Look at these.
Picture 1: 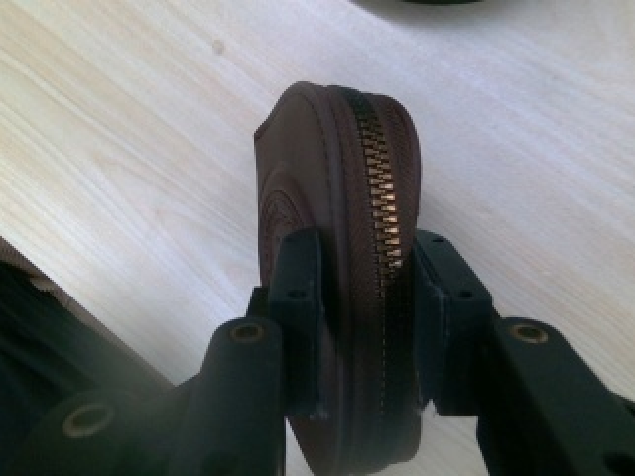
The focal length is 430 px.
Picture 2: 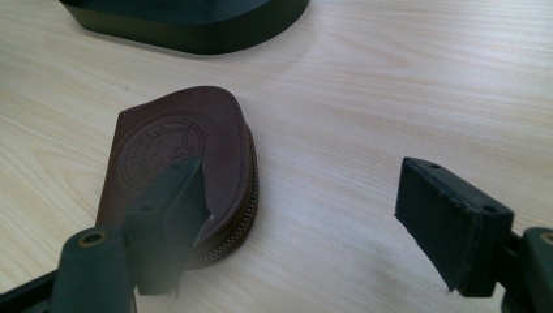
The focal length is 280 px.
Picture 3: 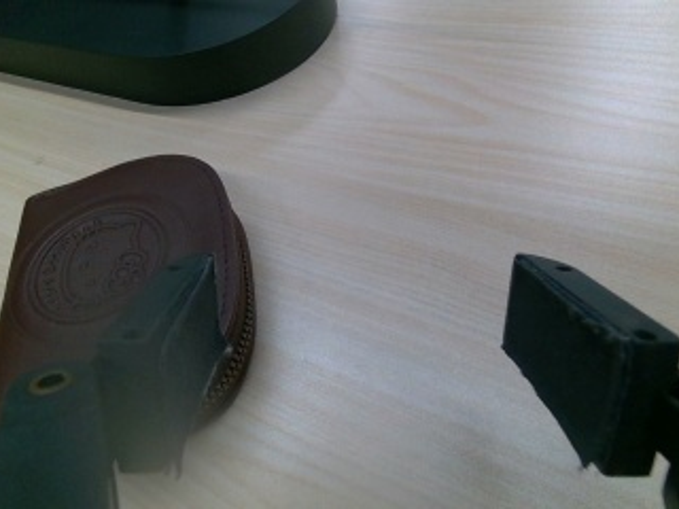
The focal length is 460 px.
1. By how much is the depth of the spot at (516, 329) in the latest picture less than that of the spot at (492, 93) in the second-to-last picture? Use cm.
7.3
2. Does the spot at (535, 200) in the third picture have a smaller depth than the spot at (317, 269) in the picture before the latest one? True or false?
False.
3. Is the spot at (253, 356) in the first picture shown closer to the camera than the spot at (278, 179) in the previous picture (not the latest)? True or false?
True.
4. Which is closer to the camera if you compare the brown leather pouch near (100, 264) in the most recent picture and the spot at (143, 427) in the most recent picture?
spot at (143, 427) in the most recent picture
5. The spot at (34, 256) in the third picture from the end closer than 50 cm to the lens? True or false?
True.
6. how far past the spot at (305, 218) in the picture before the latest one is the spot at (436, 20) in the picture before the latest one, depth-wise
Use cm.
6.1
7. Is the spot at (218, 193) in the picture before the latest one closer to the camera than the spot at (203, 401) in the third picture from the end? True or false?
False.
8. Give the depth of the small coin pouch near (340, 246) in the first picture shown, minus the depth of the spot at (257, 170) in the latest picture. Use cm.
-11.2
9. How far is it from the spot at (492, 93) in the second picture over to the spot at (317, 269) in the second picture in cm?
14.9
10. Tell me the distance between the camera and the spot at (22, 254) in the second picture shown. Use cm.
17.0
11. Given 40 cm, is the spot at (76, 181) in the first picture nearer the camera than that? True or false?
True.
